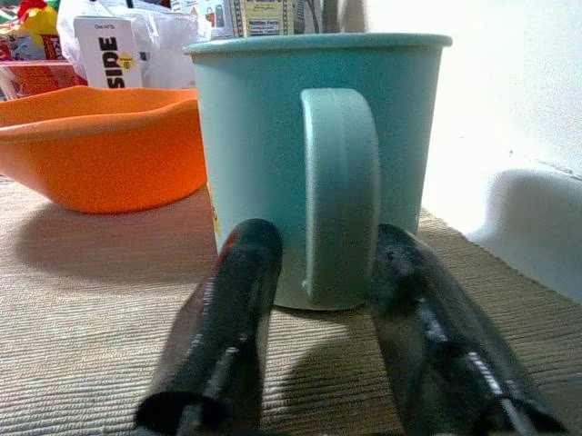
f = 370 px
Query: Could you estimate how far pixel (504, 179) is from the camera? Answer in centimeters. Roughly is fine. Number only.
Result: 15
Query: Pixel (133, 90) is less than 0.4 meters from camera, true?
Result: yes
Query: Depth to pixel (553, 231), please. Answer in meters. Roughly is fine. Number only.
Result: 0.12
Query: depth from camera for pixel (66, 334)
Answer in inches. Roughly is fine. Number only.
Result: 4
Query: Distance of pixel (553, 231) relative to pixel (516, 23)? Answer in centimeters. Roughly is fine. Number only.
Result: 8
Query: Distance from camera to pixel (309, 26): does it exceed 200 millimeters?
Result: yes
